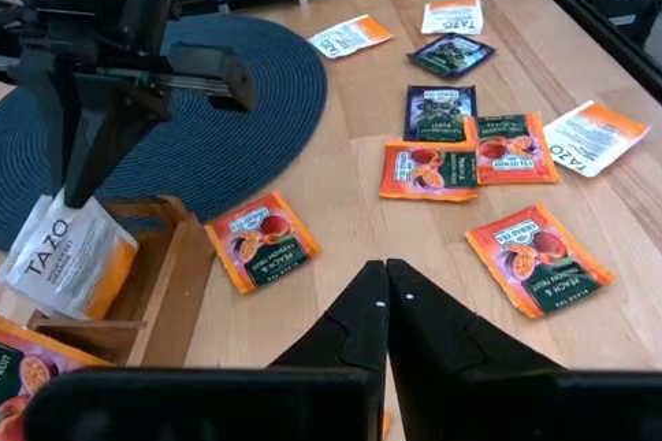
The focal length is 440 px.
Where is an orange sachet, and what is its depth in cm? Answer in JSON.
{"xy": [546, 271], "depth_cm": 28.9}
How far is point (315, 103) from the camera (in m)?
0.440
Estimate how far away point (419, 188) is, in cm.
35.1
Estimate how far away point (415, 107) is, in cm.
41.8
